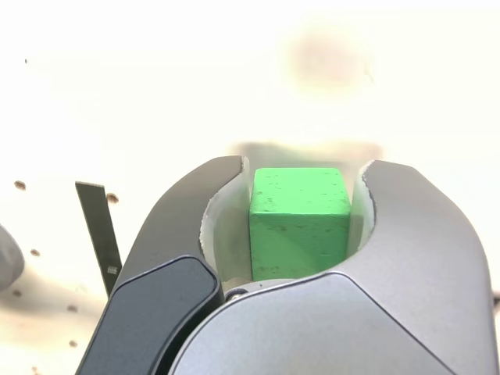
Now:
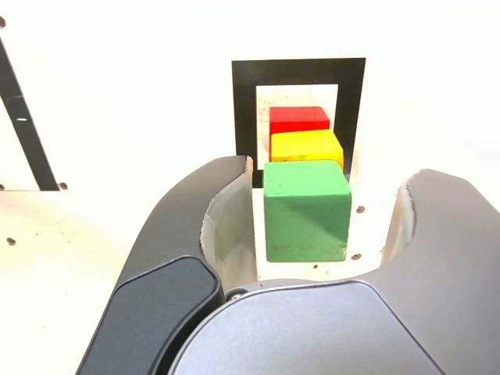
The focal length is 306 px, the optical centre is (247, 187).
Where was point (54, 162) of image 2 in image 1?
hidden
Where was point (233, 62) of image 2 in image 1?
hidden
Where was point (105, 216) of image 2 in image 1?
hidden
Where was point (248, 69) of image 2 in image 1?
hidden
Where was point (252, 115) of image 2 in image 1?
hidden
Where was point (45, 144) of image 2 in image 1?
hidden
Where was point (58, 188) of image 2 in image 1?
hidden
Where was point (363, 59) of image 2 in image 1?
out of view
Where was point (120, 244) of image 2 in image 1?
hidden
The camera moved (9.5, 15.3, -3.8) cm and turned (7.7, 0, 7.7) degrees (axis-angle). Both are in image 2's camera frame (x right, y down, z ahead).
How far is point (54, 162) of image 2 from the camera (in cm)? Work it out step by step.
In image 1: hidden, so can't triangulate
Depth ≈ 26.8 cm
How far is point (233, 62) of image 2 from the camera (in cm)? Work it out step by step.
In image 1: hidden, so can't triangulate
Depth ≈ 21.5 cm
